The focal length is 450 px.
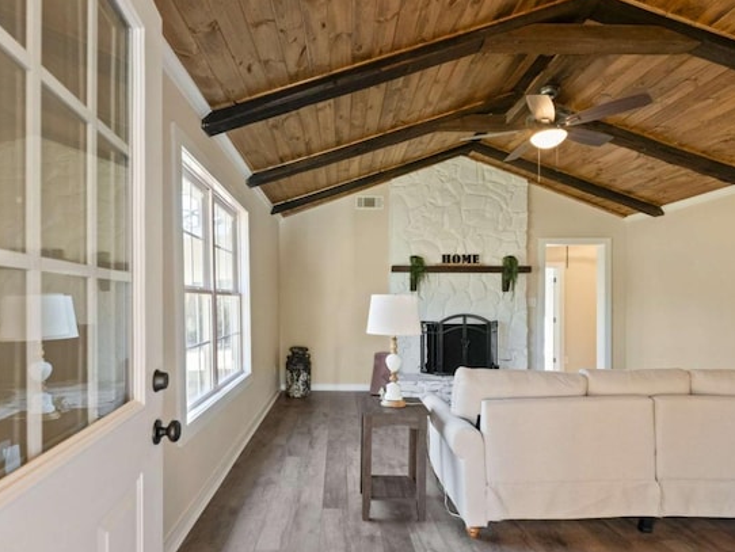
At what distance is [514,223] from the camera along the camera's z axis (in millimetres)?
6525

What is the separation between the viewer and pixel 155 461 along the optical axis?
1248 millimetres

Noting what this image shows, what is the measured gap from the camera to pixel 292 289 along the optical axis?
637cm

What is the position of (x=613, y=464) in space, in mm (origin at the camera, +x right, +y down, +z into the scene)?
(1306, 1009, 2463)

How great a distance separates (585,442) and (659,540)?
649 millimetres

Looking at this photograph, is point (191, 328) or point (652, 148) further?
point (652, 148)

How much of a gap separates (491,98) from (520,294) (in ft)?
9.57

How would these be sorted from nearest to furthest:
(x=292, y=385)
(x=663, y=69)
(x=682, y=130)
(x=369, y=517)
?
(x=369, y=517) → (x=663, y=69) → (x=682, y=130) → (x=292, y=385)

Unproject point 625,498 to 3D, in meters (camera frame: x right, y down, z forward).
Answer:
(1.38, 1.20, 2.48)

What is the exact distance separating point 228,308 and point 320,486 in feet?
5.74

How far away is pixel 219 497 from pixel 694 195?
19.3 ft

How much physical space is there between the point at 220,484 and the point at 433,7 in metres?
3.25

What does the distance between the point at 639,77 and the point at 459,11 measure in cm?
184

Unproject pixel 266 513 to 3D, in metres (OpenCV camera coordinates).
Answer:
(-0.60, 1.42, 2.61)

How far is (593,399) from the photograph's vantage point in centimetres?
247

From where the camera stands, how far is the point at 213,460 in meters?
2.91

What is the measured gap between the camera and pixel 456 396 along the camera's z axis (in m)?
2.60

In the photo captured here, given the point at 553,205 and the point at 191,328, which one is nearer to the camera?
the point at 191,328

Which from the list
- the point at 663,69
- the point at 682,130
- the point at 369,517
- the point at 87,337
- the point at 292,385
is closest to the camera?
the point at 87,337

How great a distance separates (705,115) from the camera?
4023 mm

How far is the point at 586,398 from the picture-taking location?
2.48m

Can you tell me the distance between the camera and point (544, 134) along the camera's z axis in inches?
137
